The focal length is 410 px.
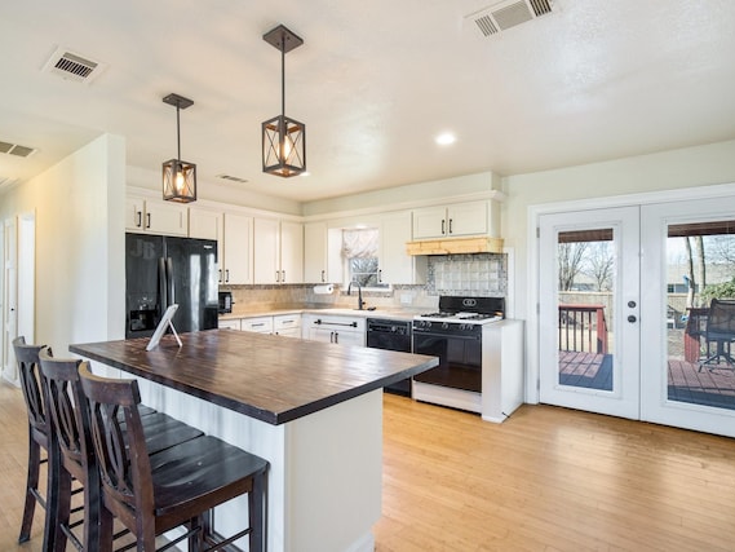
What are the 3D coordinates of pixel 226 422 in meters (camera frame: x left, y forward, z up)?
(0.61, 1.82, -0.64)

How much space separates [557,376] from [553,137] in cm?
237

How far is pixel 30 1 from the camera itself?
1755mm

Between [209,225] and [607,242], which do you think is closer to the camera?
[607,242]

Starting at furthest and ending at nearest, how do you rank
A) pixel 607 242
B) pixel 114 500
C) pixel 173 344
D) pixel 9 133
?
pixel 607 242 → pixel 9 133 → pixel 173 344 → pixel 114 500

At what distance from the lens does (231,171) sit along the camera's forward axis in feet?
14.4

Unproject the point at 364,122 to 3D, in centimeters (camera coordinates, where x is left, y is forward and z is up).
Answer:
(2, 302, 112)

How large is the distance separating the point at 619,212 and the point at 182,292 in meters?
4.19

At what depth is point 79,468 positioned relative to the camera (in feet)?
5.58

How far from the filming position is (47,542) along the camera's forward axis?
1.86 metres

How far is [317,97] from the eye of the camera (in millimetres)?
2602

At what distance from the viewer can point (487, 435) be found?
347 cm

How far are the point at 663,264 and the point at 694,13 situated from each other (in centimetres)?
245

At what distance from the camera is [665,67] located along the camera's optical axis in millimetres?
2173

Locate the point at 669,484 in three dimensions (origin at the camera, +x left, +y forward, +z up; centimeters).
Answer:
(-195, 262, -134)

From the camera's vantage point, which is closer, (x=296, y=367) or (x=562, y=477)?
(x=296, y=367)

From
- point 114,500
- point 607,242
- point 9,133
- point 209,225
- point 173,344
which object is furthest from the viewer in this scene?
point 209,225

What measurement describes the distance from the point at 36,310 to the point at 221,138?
2.96 m

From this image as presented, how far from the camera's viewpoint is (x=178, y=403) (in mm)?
2158

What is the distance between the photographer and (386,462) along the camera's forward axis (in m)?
2.99

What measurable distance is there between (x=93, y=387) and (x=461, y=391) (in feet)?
10.9

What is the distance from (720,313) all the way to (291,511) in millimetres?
3777

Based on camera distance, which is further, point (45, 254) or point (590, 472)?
point (45, 254)
